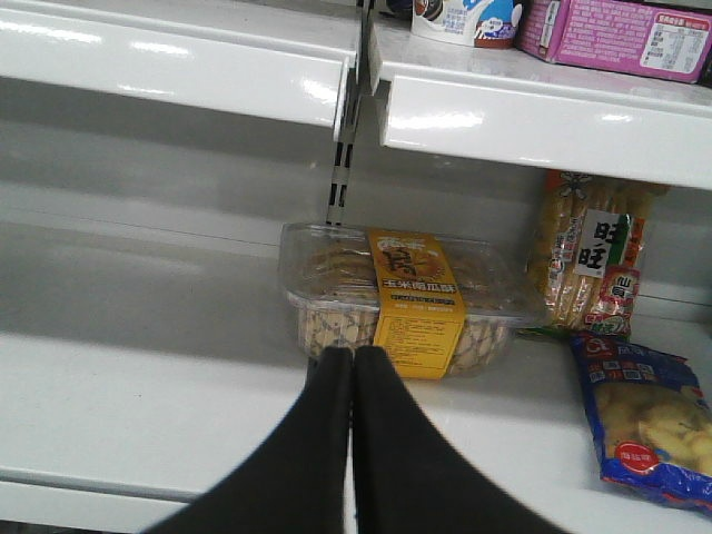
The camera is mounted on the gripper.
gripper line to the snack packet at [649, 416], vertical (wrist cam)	down by 22cm
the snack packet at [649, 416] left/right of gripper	right
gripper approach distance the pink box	22cm
